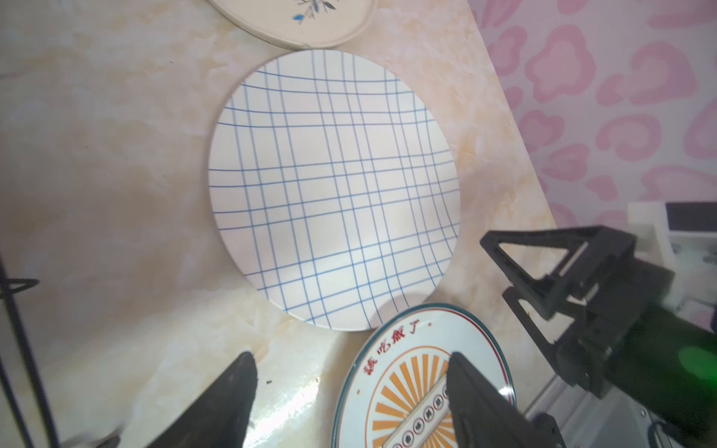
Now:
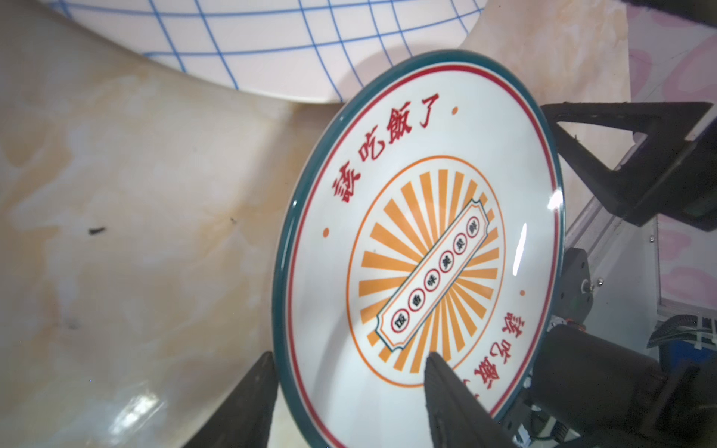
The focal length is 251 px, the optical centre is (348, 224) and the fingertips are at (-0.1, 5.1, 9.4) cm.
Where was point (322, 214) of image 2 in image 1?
[357, 382]
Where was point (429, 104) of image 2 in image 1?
[414, 324]
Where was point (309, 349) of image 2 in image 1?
out of view
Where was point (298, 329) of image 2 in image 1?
out of view
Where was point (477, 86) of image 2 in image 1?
[441, 314]
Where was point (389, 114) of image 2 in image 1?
[393, 332]
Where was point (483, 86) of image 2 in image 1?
[444, 314]
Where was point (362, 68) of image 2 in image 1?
[381, 310]
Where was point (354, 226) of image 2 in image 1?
[372, 387]
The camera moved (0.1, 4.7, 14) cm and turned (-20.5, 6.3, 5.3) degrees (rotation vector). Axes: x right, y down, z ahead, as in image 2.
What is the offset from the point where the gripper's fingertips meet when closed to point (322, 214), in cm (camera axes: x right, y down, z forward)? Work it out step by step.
Match in image 1: (357, 382)
Lens distortion: small, but non-square pixels can throw off triangulation
Estimated depth ≈ 9.6 cm
Right of the camera = (x - centre x) × depth / focal length = (322 - 348) × 9.6 / 251 = -1.0 cm
Down from the camera = (y - centre y) × depth / focal length = (214 - 224) × 9.6 / 251 = -0.4 cm
Offset = (right, down, depth) - fingertips = (-1.0, -0.4, 9.6) - (-0.1, 5.1, 9.4) = (-0.9, -5.5, 0.2) cm
Between the fingers? no
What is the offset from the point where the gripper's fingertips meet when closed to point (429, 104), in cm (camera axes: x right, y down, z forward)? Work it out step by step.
Match in image 1: (414, 324)
Lens distortion: small, but non-square pixels can throw off triangulation
Estimated depth ≈ 11.7 cm
Right of the camera ≈ 3.8 cm
Down from the camera ≈ -5.2 cm
Offset = (right, down, depth) - fingertips = (3.8, -5.2, 11.7) - (-0.1, 5.1, 9.4) = (3.9, -10.3, 2.3) cm
Between the fingers? no
